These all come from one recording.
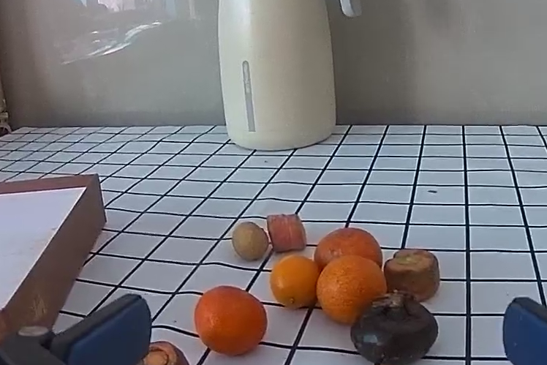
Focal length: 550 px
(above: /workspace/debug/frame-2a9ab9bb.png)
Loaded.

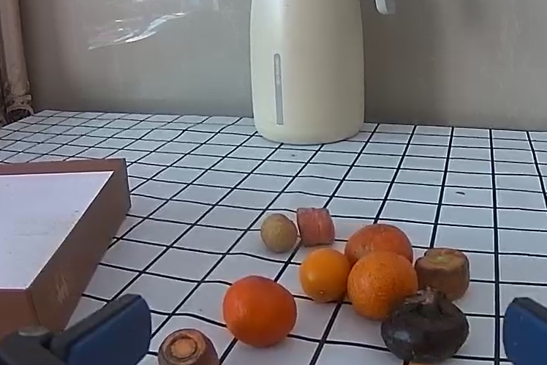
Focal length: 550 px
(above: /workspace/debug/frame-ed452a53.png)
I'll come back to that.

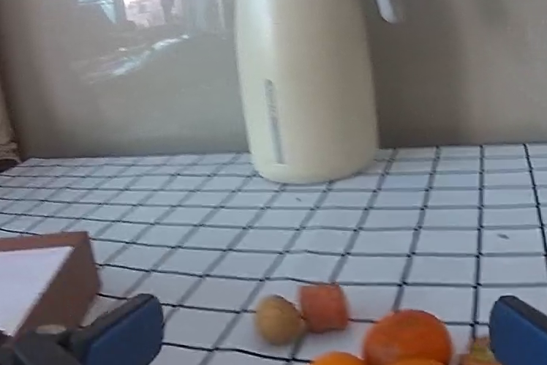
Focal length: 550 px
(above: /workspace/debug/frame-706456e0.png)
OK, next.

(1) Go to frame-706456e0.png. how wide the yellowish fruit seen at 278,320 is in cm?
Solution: 3.0 centimeters
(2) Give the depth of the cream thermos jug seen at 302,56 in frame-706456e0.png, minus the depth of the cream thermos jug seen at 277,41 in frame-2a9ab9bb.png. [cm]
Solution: -9.2 centimeters
